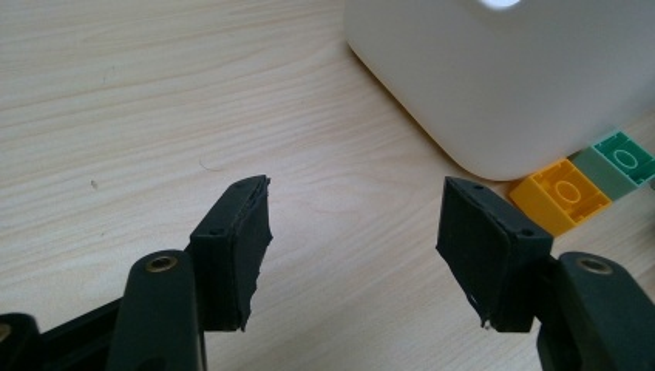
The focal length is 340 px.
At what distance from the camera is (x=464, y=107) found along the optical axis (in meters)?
0.168

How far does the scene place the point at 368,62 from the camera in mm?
221

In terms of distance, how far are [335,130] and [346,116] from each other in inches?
0.56

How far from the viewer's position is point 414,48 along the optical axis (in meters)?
0.179

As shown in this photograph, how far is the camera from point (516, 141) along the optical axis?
16.0cm

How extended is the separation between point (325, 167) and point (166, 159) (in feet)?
0.279

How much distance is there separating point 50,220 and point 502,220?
0.602 ft

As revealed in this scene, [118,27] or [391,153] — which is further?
[118,27]

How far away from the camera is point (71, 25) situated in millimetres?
226

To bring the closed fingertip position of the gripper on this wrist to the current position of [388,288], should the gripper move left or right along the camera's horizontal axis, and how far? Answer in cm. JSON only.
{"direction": "right", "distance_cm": 1.9}

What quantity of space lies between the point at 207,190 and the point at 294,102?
8.0 centimetres

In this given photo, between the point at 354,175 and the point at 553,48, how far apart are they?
10.4 centimetres

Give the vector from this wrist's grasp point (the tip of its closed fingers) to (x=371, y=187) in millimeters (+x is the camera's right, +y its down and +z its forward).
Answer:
(14, -6, 71)

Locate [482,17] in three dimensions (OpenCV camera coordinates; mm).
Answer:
(64, -69, 137)

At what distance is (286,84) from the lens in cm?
22.0

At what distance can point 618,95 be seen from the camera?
0.137 metres

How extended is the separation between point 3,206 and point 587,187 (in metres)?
0.286

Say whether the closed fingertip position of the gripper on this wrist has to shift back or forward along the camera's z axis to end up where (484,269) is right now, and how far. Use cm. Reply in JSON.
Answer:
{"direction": "back", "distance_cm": 3.2}

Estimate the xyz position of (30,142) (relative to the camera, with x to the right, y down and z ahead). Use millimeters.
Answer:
(-154, -22, 172)

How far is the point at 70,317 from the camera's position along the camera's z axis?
0.432 feet

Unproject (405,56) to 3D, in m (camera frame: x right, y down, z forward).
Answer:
(0.044, -0.073, 0.188)

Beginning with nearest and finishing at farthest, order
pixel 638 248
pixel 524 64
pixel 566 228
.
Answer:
pixel 524 64
pixel 566 228
pixel 638 248

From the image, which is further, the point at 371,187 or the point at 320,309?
the point at 371,187

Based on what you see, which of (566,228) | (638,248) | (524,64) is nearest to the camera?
(524,64)

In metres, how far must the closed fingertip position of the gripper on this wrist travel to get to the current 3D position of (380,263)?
0.058

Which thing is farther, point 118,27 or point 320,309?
point 118,27

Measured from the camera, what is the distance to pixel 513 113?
0.150 meters
